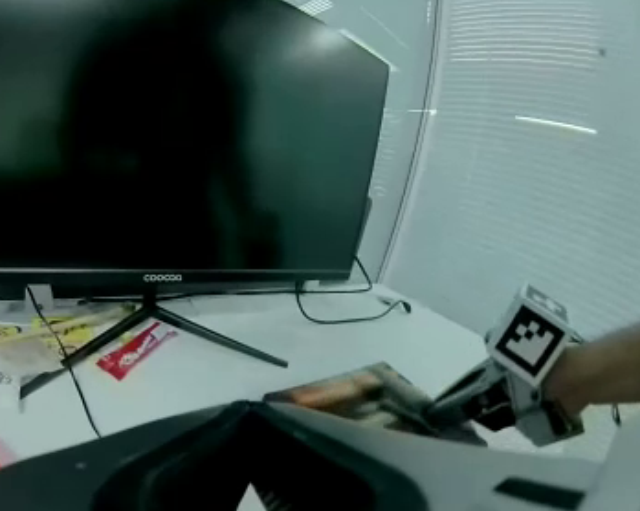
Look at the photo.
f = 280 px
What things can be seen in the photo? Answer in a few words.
Monitor, desk, cables, red packet, arm, marker cube, blinds
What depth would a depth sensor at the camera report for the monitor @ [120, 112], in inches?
7.9 inches.
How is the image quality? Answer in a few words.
Slightly blurry, with a cool greenish tint
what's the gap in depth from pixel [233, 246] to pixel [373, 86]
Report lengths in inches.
3.2 inches.
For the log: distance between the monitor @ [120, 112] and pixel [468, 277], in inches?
34.4 inches.
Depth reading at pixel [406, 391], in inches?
15.7 inches.
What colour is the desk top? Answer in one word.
White
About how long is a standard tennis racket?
A standard adult tennis racket is about 69 centimetres (27 inches) long.
